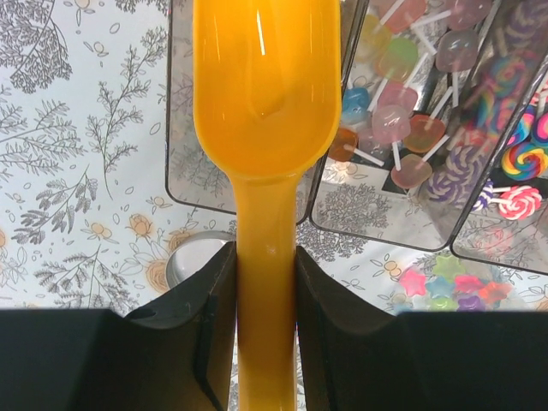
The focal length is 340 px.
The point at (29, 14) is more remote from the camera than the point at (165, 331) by 6.2 in.
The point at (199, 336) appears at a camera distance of 2.5 in.
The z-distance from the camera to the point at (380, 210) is 9.5 in.
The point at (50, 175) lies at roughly 10.0 in from the camera.
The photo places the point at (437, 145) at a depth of 8.1 in.
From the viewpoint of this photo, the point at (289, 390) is 4.7 in away.
